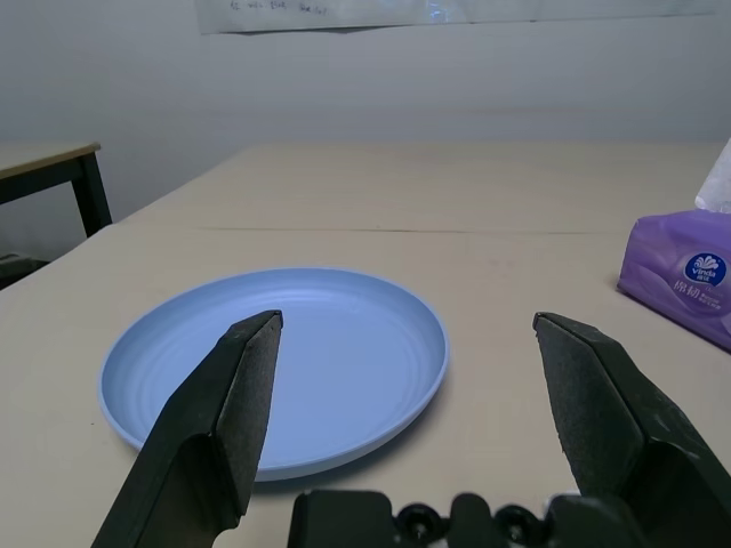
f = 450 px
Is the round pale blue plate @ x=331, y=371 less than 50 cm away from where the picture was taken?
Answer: yep
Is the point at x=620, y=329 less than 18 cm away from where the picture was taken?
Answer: nope
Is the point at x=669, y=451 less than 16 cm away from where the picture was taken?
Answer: yep
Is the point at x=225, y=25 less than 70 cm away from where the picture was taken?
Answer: nope
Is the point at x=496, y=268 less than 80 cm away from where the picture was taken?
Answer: yep
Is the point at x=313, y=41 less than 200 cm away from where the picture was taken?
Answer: yep
